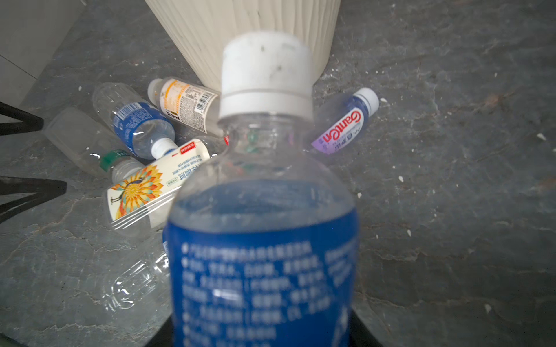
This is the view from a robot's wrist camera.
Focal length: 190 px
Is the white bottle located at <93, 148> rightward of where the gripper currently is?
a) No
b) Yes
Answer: a
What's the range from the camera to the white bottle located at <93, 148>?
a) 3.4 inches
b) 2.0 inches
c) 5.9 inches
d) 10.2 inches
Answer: d
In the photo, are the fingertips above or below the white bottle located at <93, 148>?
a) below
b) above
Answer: a
